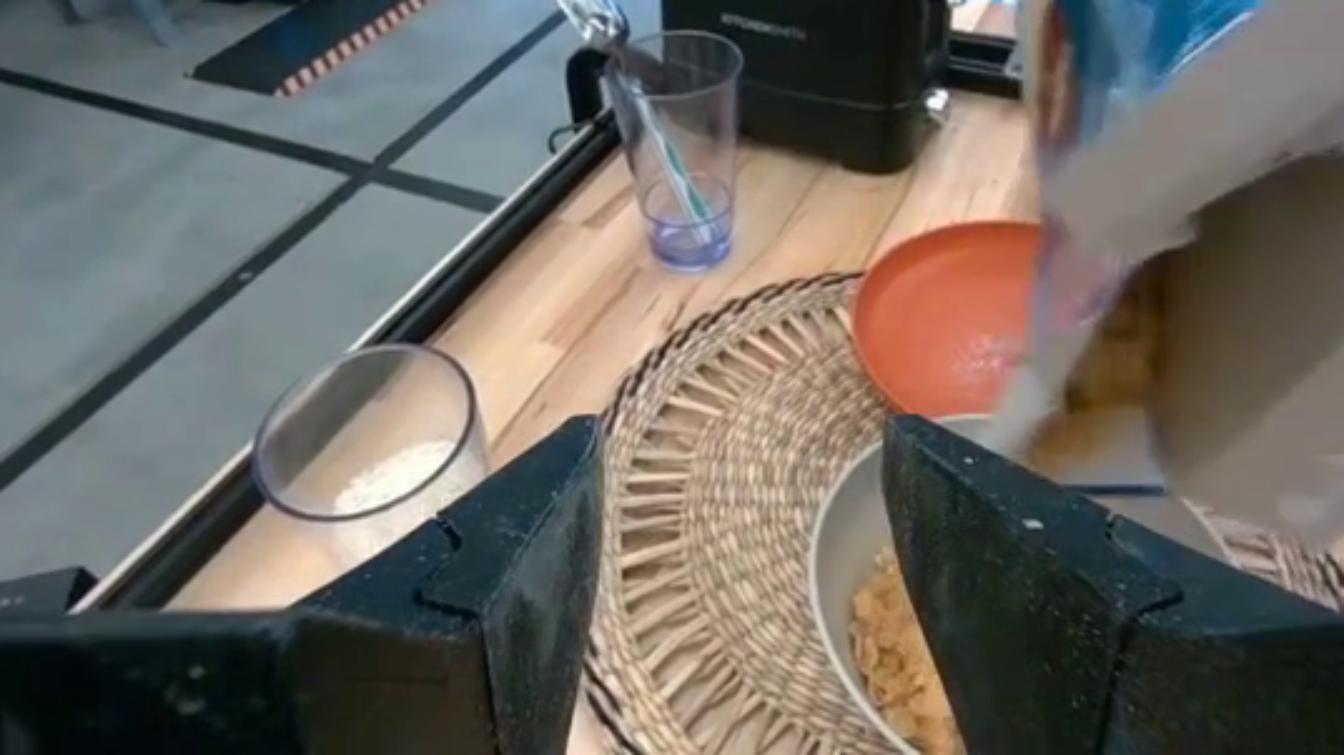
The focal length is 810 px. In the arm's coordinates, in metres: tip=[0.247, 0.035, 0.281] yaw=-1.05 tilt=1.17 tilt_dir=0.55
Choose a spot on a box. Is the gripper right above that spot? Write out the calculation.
Box: at (1217, 151)
Going straight down, the gripper lands: below the image
Error right in the image ≈ 0.081 m
Error up in the image ≈ 0.048 m
Image right, in the arm's axes = (cos(yaw), sin(yaw)) = (cos(-1.05), sin(-1.05)) = (0.498, -0.867)
Image up, in the arm's axes = (-sin(yaw), cos(yaw)) = (0.867, 0.498)
Move = error right × image right + error up × image up = 0.081 × (0.498, -0.867) + 0.048 × (0.867, 0.498) = (0.082, -0.046) m
New position = tip + move = (0.247, 0.035) + (0.082, -0.046) = (0.329, -0.011) m
Distance to move = √(0.082² + (-0.046)²) = 0.094 m
Lined up (within 0.02 m)? 0.094 ≥ 0.02, so no
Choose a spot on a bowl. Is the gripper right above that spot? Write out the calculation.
Bowl: at (866, 603)
Going straight down, the gripper lands: below the image
Error right in the image ≈ 0.064 m
Error up in the image ≈ 0.114 m
Image right, in the arm's axes = (cos(yaw), sin(yaw)) = (cos(-1.05), sin(-1.05)) = (0.498, -0.867)
Image up, in the arm's axes = (-sin(yaw), cos(yaw)) = (0.867, 0.498)
Move = error right × image right + error up × image up = 0.064 × (0.498, -0.867) + 0.114 × (0.867, 0.498) = (0.131, 0.001) m
New position = tip + move = (0.247, 0.035) + (0.131, 0.001) = (0.378, 0.036) m
Distance to move = √(0.131² + 0.001²) = 0.131 m
Lined up (within 0.02 m)? 0.131 ≥ 0.02, so no
